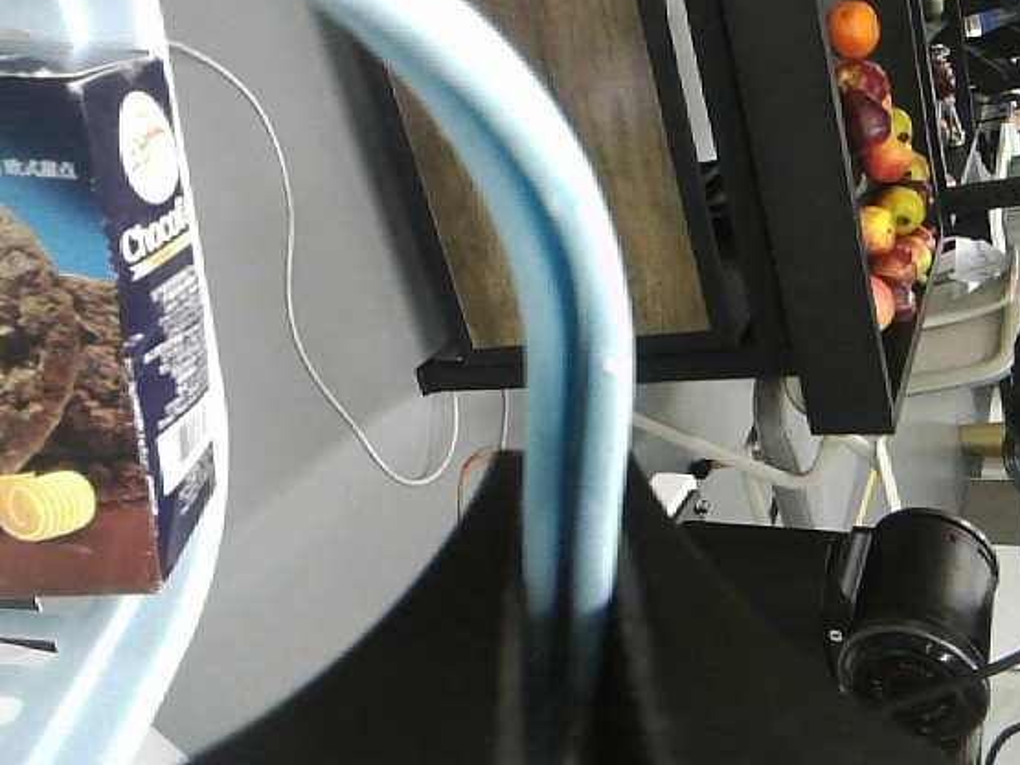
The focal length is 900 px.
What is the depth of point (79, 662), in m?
0.23
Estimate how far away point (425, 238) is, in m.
1.54
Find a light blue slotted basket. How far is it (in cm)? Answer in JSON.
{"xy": [92, 701], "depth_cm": 22.9}
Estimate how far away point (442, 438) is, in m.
1.59
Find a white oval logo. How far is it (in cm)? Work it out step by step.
Pixel: (149, 157)
Edge pixels: (143, 92), (153, 203)
Apparent span = sqrt((153 - 143)^2 + (203 - 92)^2) = 111 px
Actual span ≈ 2.3 cm
Distance = focal length * actual span / apparent span = 900 * 2.3 / 111 = 18.6 cm
